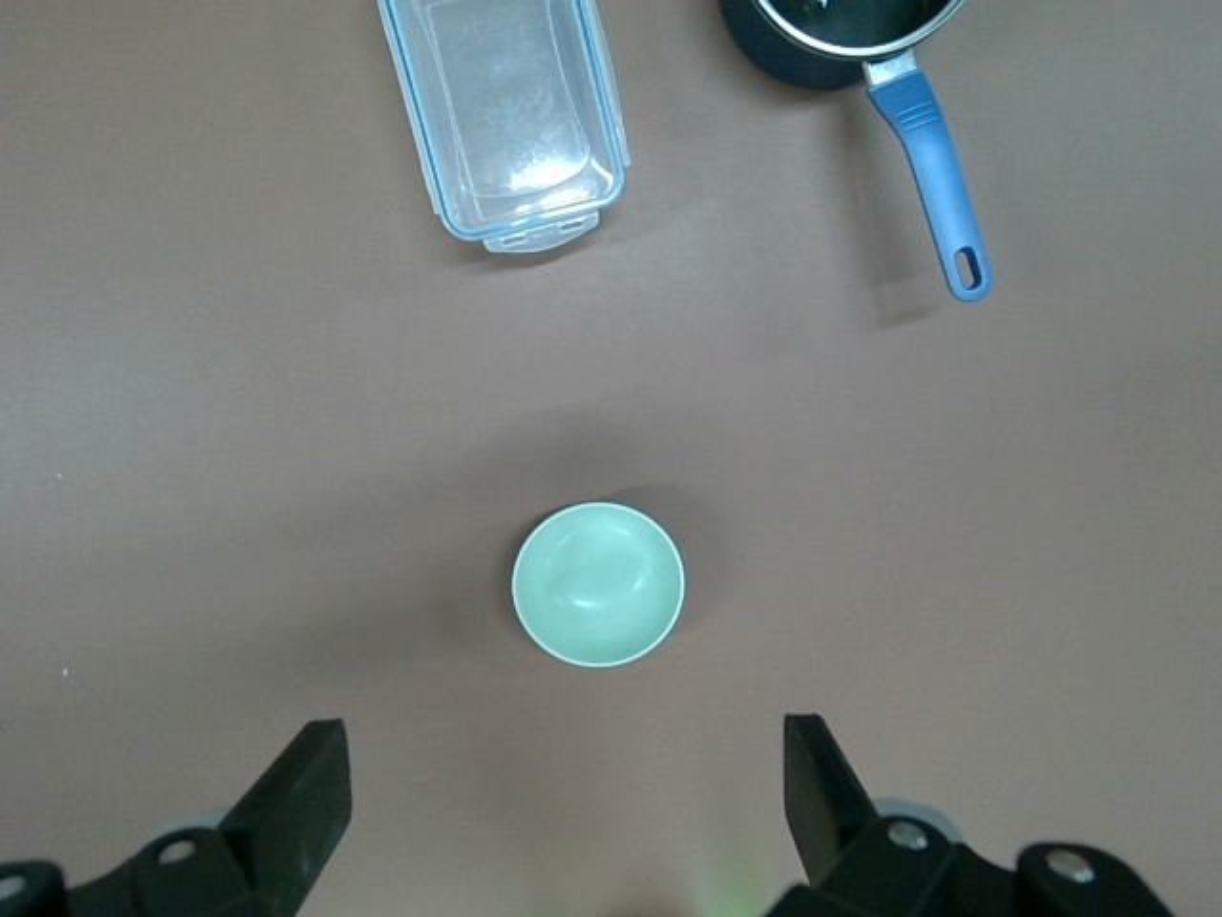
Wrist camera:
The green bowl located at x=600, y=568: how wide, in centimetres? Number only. 13.8
